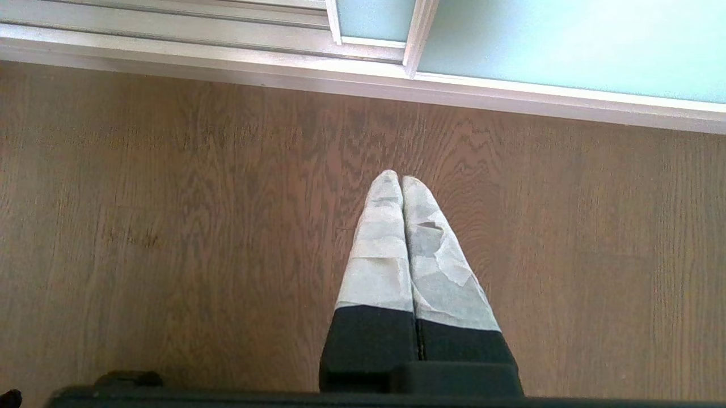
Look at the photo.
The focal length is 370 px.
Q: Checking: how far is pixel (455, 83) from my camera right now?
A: The camera is 517mm from pixel (455, 83).
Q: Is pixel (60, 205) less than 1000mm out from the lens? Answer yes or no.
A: yes
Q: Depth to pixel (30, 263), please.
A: That's 569mm.
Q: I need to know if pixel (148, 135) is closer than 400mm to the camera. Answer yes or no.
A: no
